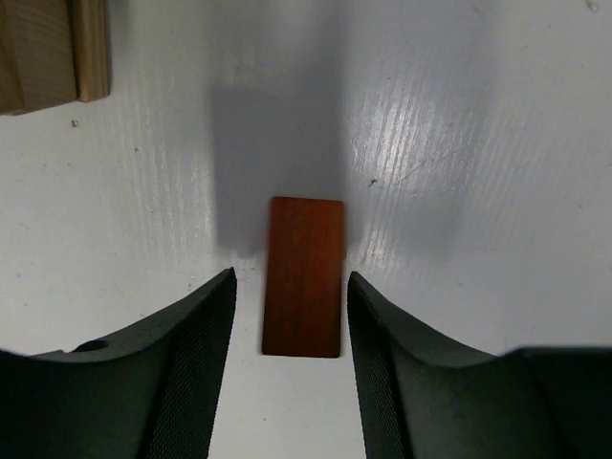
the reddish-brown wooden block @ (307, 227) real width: 2.6 cm
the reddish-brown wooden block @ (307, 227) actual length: 5.6 cm
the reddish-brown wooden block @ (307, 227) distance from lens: 13.7 cm
